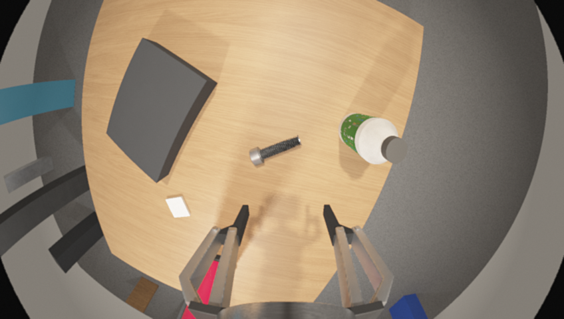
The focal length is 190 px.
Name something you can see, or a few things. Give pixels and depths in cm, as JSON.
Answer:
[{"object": "bottle", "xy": [372, 138], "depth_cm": 20.3}, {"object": "tile", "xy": [178, 207], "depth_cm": 37.7}, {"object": "bolt", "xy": [272, 150], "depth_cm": 31.1}, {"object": "box", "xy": [157, 107], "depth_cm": 26.6}]

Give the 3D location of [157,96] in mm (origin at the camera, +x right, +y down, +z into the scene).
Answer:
(-216, -111, 260)

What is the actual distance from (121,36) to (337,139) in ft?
1.85

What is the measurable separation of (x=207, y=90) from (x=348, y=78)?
0.802 ft

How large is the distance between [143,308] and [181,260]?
2.05m

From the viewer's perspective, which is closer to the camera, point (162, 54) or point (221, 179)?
point (162, 54)

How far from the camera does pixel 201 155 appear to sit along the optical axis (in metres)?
0.34

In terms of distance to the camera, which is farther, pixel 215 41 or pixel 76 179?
pixel 76 179

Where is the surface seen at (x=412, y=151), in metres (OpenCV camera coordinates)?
(0.834, -0.053, 0.986)

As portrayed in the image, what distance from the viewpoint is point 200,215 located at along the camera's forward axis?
38.8cm

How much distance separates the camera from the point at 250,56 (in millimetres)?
284

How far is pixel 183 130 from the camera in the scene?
11.69 inches

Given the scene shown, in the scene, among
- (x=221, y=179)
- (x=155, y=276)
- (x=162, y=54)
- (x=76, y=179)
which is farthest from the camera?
(x=76, y=179)

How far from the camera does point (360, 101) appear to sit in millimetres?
301

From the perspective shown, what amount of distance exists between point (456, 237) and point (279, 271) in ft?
6.99

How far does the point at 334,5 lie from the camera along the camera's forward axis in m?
0.25

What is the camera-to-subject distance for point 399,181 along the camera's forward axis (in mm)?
1052

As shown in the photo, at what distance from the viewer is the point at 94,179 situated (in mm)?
382
